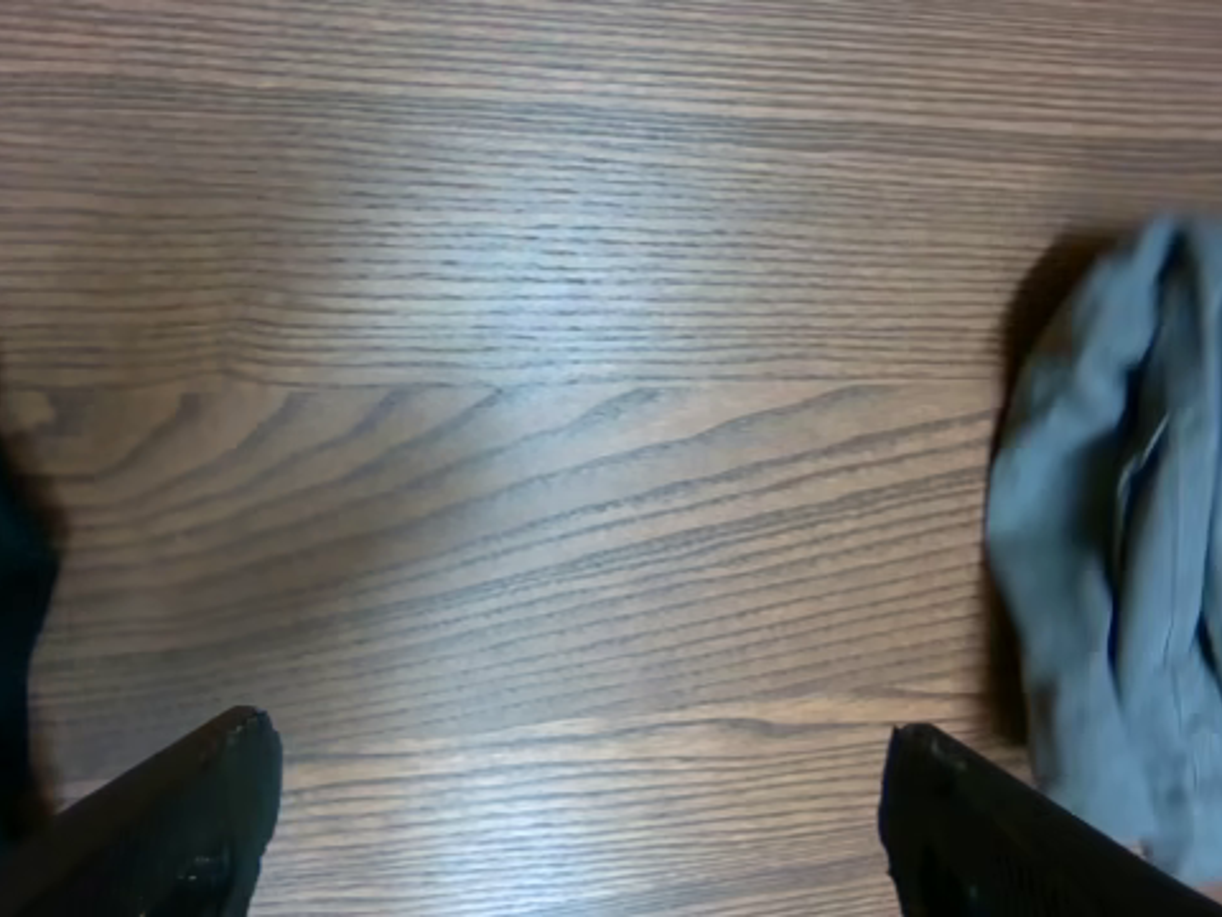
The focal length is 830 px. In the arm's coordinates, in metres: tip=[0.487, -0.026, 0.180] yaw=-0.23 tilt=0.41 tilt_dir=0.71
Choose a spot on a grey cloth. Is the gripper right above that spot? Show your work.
Grey cloth: pixel (1190, 508)
Going straight down, the gripper lands at: (442, 491)
Gap right in the picture ≈ 0.244 m
Gap up in the picture ≈ -0.002 m
Picture right, in the arm's axes = (cos(yaw), sin(yaw)) = (cos(-0.23), sin(-0.23)) = (0.974, -0.228)
Picture up, in the arm's axes = (-sin(yaw), cos(yaw)) = (0.228, 0.974)
Move = gap right * picture right + gap up * picture up = 0.244 * (0.974, -0.228) + (-0.002) * (0.228, 0.974) = (0.237, -0.058) m
New position = tip + move = (0.487, -0.026) + (0.237, -0.058) = (0.724, -0.084) m
Length of the move = sqrt(0.237^2 + (-0.058)^2) = 0.244 m
Lined up (within 0.02 m)? 0.244 >= 0.02, so no
